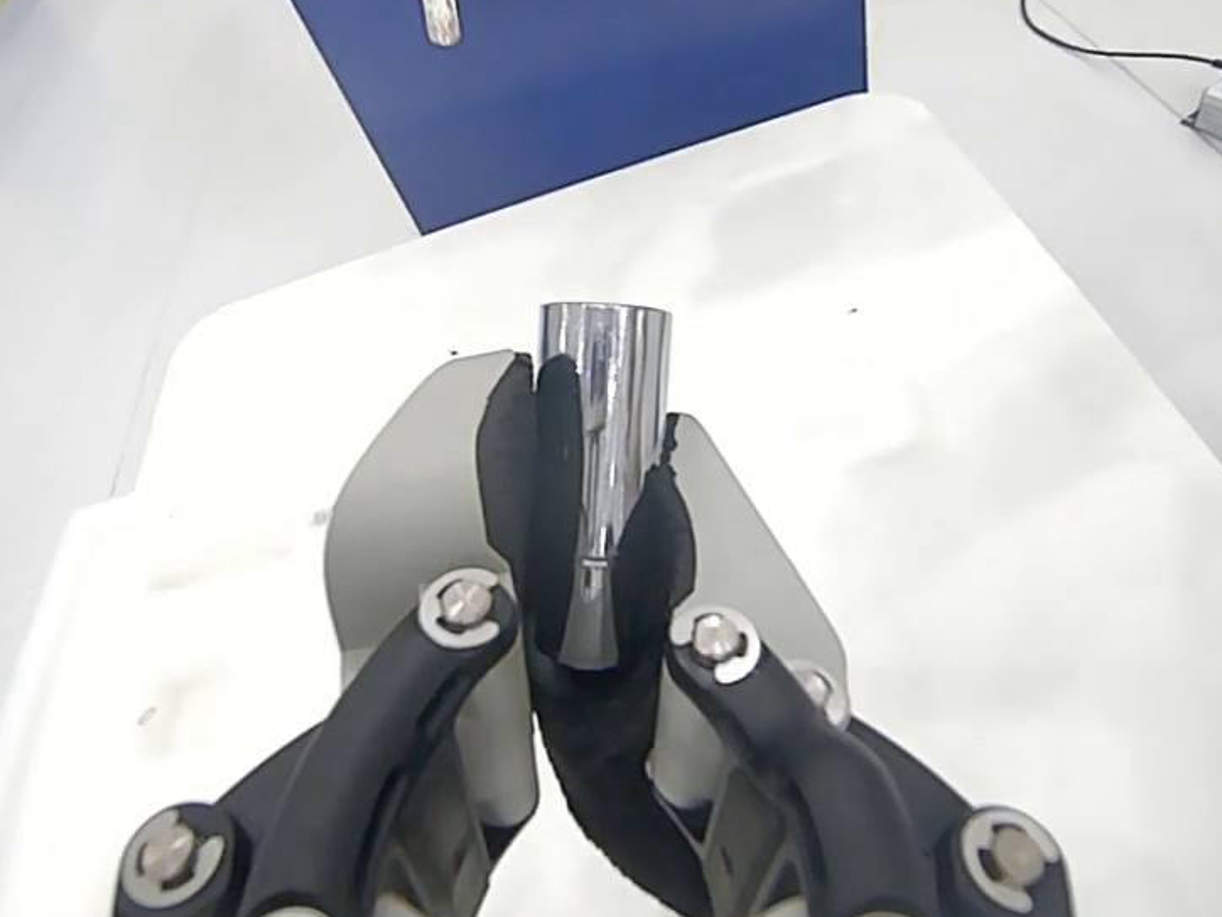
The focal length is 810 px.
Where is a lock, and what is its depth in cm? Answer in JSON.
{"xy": [608, 377], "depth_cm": 11.2}
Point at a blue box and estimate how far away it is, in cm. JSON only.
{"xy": [652, 37], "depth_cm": 60.1}
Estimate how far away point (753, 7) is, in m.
0.590
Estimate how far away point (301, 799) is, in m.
0.071
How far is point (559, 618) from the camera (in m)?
0.108
